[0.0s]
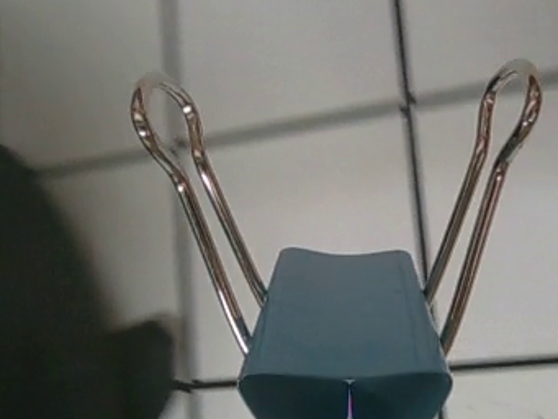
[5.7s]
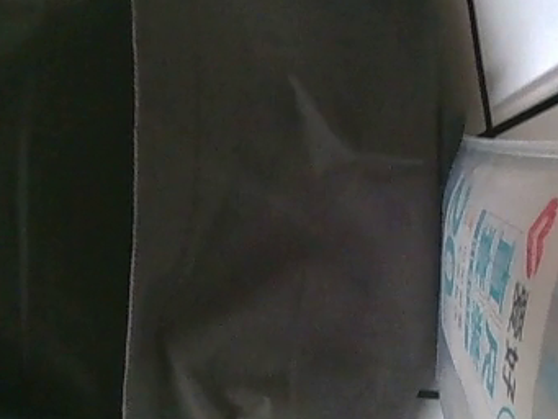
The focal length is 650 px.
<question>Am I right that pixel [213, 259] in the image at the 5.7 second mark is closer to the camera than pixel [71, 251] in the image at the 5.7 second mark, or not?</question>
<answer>Yes.</answer>
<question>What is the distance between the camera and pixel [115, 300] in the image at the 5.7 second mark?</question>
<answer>29.7 cm.</answer>
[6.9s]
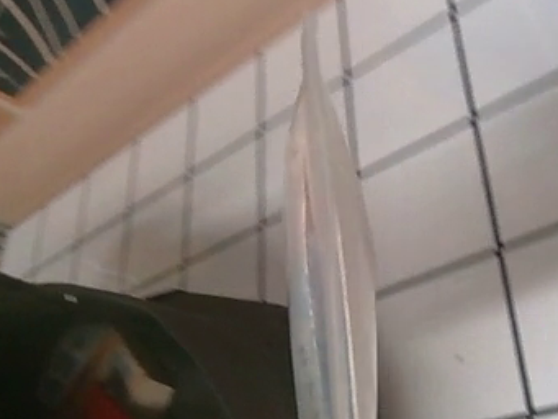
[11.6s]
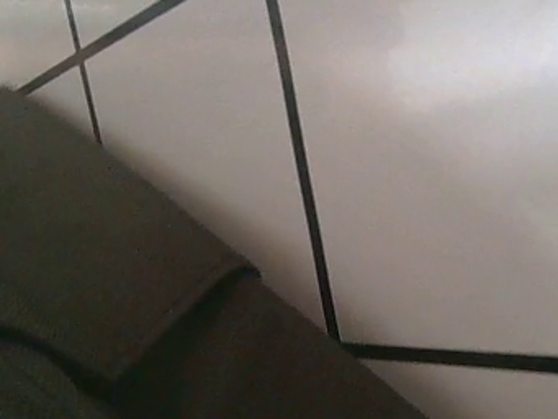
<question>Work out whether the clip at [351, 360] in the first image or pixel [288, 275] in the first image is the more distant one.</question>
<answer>Pixel [288, 275] in the first image.</answer>
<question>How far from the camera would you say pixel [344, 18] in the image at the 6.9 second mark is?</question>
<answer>57.6 cm.</answer>
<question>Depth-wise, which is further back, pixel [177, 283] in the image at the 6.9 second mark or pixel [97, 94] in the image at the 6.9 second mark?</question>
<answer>Pixel [97, 94] in the image at the 6.9 second mark.</answer>
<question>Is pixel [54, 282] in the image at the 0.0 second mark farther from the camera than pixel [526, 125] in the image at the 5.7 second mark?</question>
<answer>Yes.</answer>
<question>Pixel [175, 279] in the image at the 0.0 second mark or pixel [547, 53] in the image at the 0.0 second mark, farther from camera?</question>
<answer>Pixel [175, 279] in the image at the 0.0 second mark.</answer>
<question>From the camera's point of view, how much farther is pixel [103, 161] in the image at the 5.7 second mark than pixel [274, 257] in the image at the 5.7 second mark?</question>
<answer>10.2 cm.</answer>
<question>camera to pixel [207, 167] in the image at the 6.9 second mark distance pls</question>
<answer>63.9 cm.</answer>
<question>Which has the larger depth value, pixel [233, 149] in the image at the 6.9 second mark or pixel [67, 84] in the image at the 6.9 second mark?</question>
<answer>Pixel [67, 84] in the image at the 6.9 second mark.</answer>
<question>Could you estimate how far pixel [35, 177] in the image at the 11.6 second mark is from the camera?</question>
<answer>20.0 cm.</answer>
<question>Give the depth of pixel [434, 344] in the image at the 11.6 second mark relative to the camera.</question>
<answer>14.0 cm.</answer>
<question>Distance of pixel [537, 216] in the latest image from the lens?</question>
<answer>11.8 cm.</answer>
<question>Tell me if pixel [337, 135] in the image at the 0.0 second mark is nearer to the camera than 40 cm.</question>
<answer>Yes.</answer>
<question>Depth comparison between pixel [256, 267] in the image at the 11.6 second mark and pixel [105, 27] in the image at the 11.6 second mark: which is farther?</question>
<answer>Pixel [105, 27] in the image at the 11.6 second mark.</answer>
